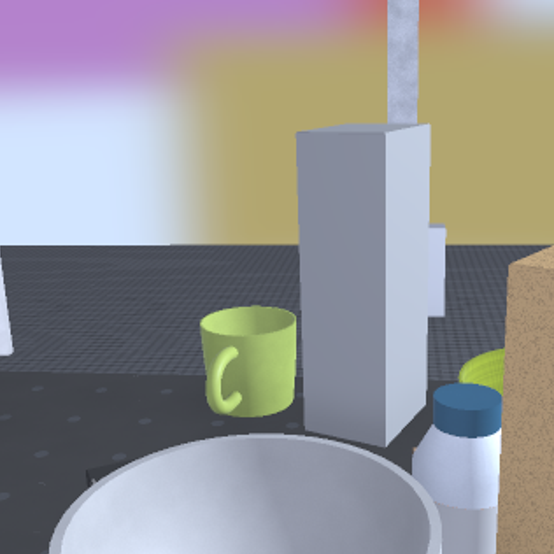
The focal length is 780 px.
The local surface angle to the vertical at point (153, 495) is 5°.
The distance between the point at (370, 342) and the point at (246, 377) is 10.6 cm.
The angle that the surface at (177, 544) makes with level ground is 65°.
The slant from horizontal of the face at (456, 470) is 62°.
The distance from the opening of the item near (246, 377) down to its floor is 6.2 cm.
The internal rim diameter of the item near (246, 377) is 7.0 cm.
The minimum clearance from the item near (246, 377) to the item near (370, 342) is 2.7 cm.
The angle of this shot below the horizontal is 15°.
